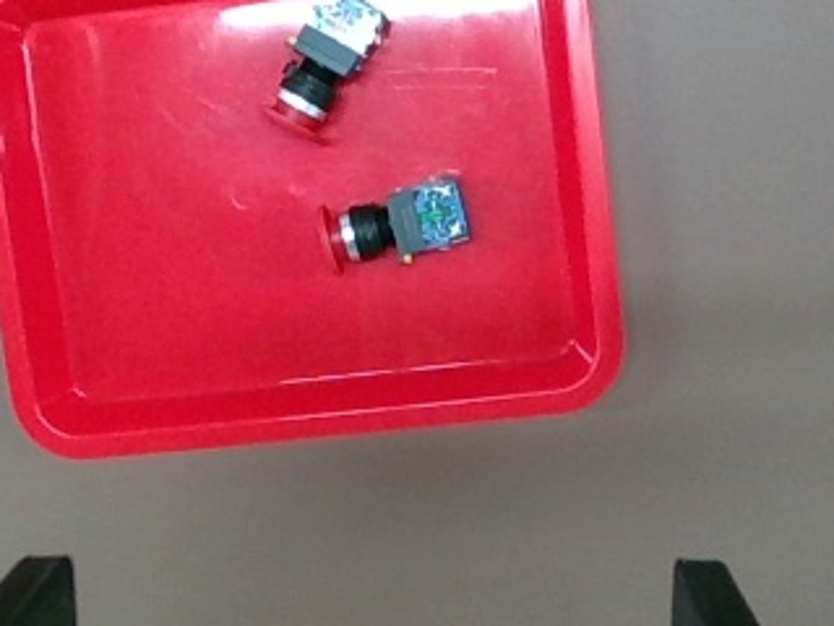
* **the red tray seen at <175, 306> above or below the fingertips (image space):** above
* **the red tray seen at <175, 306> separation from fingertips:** 421 mm
